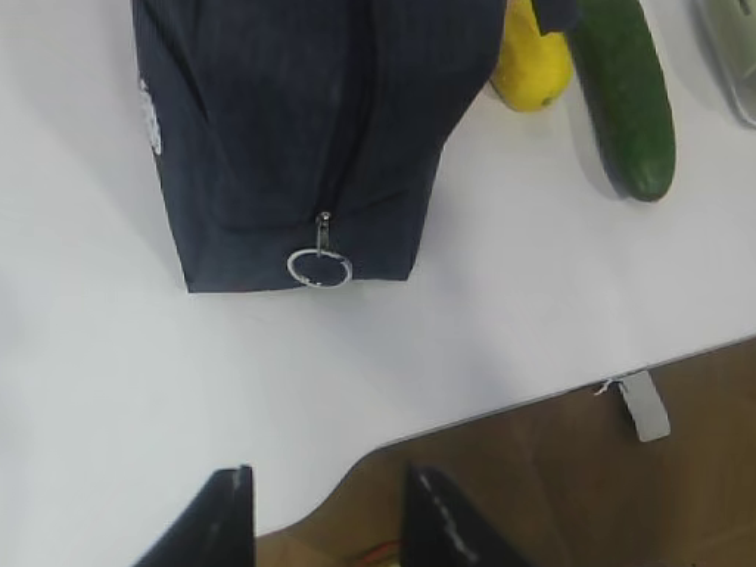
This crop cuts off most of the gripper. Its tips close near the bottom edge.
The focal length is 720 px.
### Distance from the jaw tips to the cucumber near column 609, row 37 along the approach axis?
~39.0 cm

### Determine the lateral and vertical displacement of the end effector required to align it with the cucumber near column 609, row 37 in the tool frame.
right: 17.6 cm; up: 8.3 cm

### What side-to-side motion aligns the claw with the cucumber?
right: 17.6 cm

